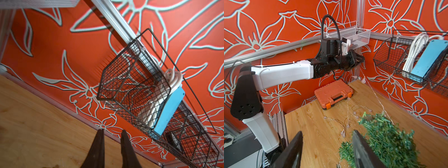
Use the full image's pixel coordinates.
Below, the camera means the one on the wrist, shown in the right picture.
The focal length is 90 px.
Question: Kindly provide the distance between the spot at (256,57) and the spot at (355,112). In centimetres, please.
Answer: 65.6 cm

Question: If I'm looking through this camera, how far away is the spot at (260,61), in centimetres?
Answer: 48.7 cm

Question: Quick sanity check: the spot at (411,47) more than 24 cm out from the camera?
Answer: Yes

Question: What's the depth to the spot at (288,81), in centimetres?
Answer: 30.0 cm

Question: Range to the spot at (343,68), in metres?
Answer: 0.435 m

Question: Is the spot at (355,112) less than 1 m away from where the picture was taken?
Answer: Yes

